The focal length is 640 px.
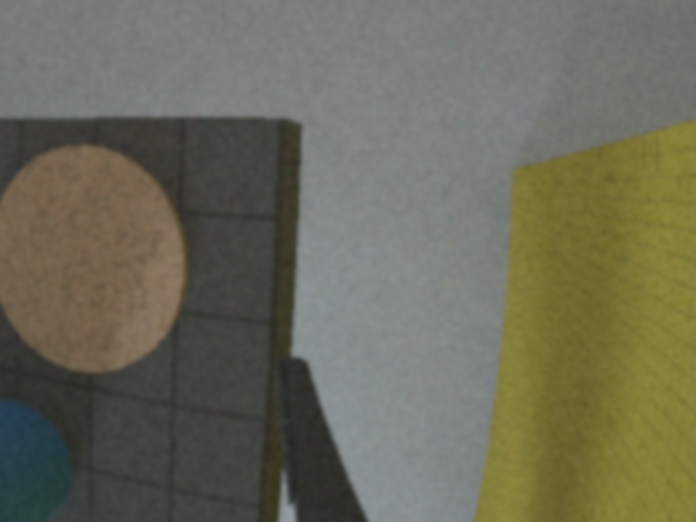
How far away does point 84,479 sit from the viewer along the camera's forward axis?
0.809 feet

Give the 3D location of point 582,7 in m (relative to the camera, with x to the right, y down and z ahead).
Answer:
(0.419, -0.410, 0.998)

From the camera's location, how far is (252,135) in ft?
0.72

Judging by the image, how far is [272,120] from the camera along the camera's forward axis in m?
0.22

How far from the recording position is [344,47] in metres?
1.06

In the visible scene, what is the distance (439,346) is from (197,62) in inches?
26.28

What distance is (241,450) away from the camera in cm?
23.3

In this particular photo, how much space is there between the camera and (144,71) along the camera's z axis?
112.4 cm

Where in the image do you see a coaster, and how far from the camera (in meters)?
(89, 258), 0.230 meters

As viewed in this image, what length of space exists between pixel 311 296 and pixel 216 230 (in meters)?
0.90

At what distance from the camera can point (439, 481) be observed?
112.5 centimetres

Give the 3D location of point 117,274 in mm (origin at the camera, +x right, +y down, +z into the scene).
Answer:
(-85, 6, 229)

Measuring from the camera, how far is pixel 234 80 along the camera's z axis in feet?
3.61
